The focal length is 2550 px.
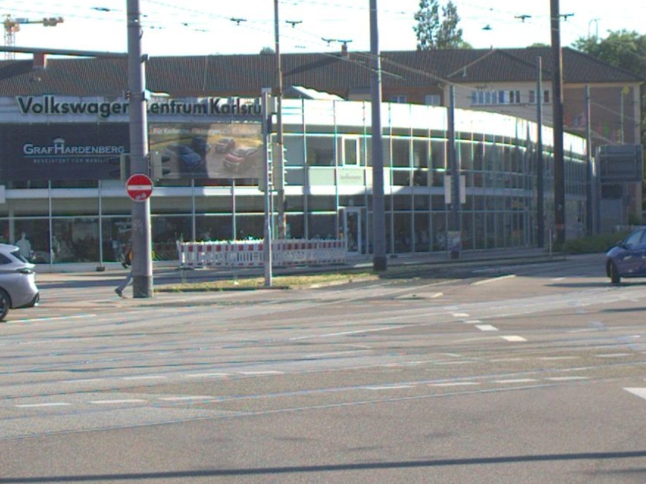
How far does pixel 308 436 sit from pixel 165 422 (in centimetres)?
153

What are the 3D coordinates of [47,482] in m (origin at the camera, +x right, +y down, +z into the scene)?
(-1.73, 1.49, 15.93)

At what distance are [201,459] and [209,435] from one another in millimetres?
1713

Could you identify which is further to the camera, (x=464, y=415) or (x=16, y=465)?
(x=464, y=415)

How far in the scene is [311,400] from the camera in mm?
22412

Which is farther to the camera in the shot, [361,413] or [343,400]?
[343,400]

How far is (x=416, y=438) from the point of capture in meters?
18.9

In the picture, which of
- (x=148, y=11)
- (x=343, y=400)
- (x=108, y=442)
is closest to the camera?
(x=108, y=442)

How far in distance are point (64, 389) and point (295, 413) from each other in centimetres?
469

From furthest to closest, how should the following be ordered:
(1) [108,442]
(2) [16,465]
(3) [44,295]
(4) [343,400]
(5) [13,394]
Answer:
(3) [44,295] → (5) [13,394] → (4) [343,400] → (1) [108,442] → (2) [16,465]

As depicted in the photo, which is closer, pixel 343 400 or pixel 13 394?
pixel 343 400

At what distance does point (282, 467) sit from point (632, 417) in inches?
187

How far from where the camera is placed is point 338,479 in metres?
16.3

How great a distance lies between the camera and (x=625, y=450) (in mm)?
18344

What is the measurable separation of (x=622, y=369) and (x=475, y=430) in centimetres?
683

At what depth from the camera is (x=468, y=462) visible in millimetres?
17453

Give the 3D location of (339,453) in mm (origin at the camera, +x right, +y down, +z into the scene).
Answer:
(114, 1474, 17955)

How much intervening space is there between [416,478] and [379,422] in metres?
3.76

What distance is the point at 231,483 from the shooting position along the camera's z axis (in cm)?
1605

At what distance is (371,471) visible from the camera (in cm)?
1674

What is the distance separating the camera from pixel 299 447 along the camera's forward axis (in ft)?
60.1

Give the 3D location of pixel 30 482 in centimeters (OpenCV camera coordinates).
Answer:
(-183, 149, 1589)

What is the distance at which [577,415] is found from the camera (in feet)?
68.4
